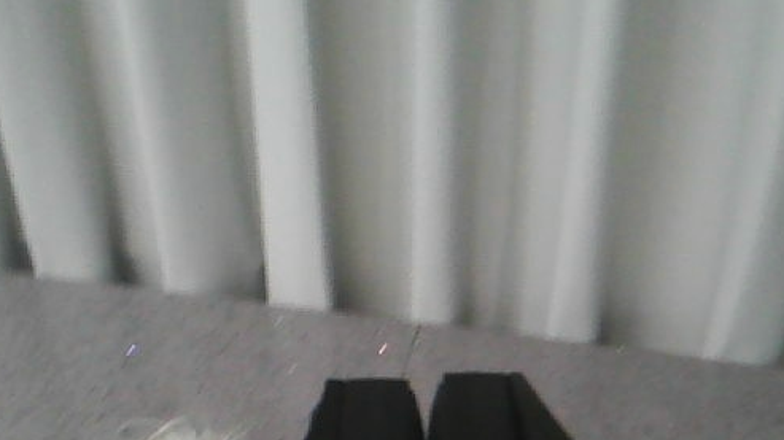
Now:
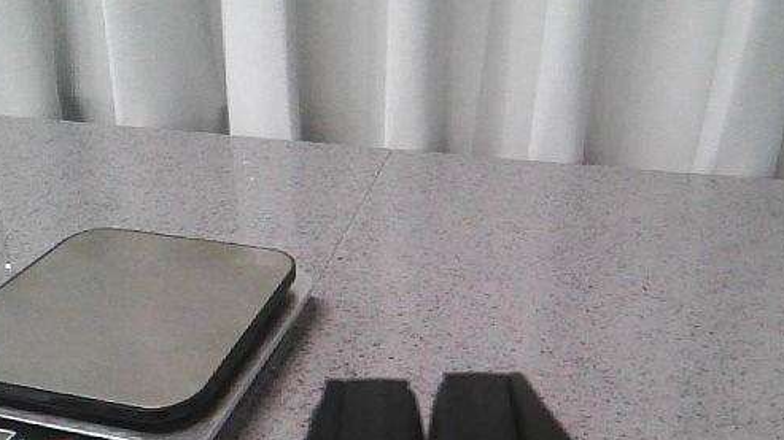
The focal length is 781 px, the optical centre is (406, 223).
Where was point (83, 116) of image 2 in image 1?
[134, 276]
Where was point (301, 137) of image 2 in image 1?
[335, 307]
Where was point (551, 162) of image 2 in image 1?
[570, 342]
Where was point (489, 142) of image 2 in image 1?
[511, 312]
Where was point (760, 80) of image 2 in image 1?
[768, 280]
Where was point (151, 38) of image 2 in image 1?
[198, 216]
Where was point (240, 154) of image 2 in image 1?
[280, 332]
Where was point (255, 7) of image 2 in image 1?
[295, 196]
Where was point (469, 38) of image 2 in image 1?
[494, 224]
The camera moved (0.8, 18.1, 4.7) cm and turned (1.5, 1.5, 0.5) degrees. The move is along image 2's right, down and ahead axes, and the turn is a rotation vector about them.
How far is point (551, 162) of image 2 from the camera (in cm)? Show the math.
Match in image 1: (570, 342)
Lens distortion: small
Without the rotation = (570, 342) rotated by (-1.5, -1.5, -0.5) degrees = (551, 361)
Disparity in y = 361 - 162 = 199 px
Pixels from centre = 361 - 223 = 138 px
Depth = (focal length * move down - pixels from centre * move ahead) / disparity = (781 * 18.1 - 138 * 4.7) / 199 = (14136.1 - 648.6) / 199 = 13487.5 / 199 = 67.8 cm
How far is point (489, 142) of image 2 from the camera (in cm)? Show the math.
Match in image 1: (511, 312)
Lens distortion: small
Without the rotation = (511, 312) rotated by (-1.5, -1.5, -0.5) degrees = (491, 332)
Disparity in y = 332 - 142 = 190 px
Pixels from centre = 332 - 223 = 109 px
Depth = (focal length * move down - pixels from centre * move ahead) / disparity = (781 * 18.1 - 109 * 4.7) / 190 = (14136.1 - 512.3) / 190 = 13623.8 / 190 = 71.7 cm
